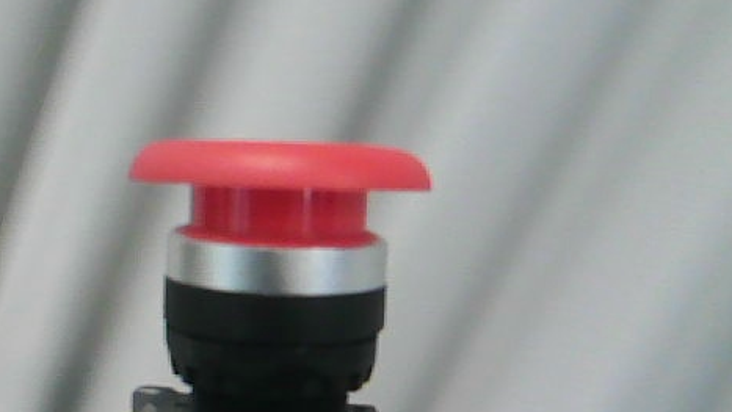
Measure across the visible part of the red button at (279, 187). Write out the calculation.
Actual span ≈ 1.3 cm
Opposite edges: (278, 246), (281, 143)
Span in pixels = sqrt((281 - 278)^2 + (246 - 143)^2) = 103 px
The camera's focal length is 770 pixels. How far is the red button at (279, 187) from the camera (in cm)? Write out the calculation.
Distance from the camera = focal length * actual span / span in pixels = 770 * 1.3 / 103 = 9.7 cm
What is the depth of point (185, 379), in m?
0.099
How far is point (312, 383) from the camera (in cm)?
9.8
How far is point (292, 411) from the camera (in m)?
0.097
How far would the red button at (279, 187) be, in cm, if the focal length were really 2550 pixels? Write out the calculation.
Distance from the camera = focal length * actual span / span in pixels = 2550 * 1.3 / 103 = 32.2 cm
